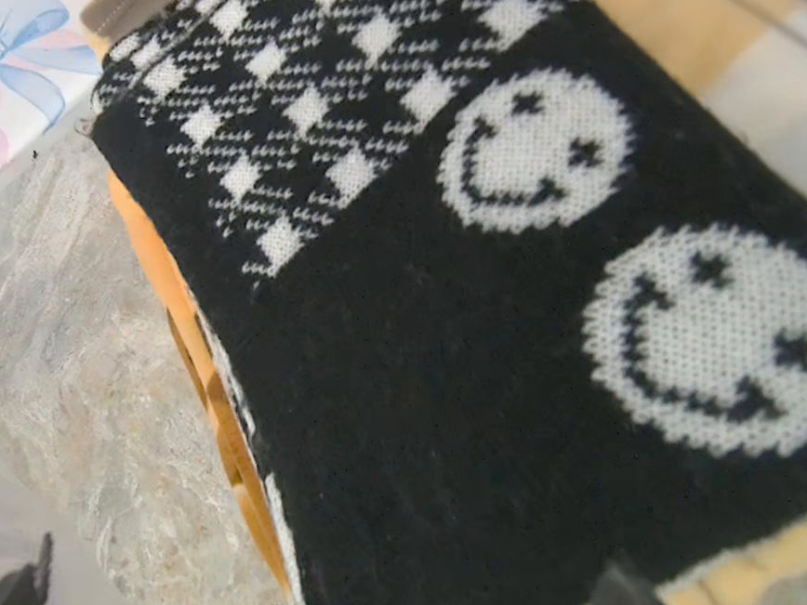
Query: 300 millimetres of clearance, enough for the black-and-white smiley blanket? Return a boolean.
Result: True
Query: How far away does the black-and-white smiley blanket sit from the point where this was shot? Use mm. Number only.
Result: 191
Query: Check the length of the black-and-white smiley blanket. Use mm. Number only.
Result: 324
